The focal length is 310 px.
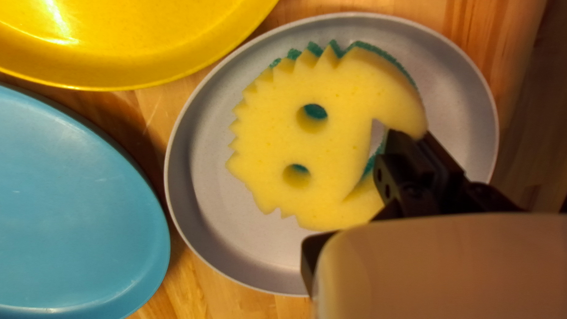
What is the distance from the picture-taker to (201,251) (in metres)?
0.26

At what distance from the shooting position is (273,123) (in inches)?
5.86

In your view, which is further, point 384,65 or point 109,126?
point 109,126

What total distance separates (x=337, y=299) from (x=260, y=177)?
103 millimetres

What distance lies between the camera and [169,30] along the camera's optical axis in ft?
0.63

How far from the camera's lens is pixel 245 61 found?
7.91 inches

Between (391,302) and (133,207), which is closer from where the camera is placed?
(391,302)

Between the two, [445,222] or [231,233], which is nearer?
[445,222]

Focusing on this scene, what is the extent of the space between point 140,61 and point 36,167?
11.7 cm

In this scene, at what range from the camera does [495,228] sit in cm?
7.5

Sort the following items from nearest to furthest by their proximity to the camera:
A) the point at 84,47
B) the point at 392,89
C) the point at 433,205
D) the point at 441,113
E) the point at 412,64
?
the point at 433,205 → the point at 392,89 → the point at 84,47 → the point at 412,64 → the point at 441,113

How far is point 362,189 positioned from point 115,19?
17.3 centimetres

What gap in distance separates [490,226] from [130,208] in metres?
0.25

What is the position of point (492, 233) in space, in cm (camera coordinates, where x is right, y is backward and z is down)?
(5.0, -7.4, 1.8)

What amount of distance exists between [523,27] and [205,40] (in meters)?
0.22

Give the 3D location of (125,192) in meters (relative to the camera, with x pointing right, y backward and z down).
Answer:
(-0.122, -0.246, 0.027)

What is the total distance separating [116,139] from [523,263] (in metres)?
0.24

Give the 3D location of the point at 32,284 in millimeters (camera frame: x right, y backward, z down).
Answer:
(-224, -282, 114)

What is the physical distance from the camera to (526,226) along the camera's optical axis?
7.5 centimetres

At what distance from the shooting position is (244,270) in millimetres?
286

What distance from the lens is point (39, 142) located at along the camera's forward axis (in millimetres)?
218

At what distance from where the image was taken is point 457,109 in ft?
0.78

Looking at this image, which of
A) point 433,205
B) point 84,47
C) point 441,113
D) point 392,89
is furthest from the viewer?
point 441,113
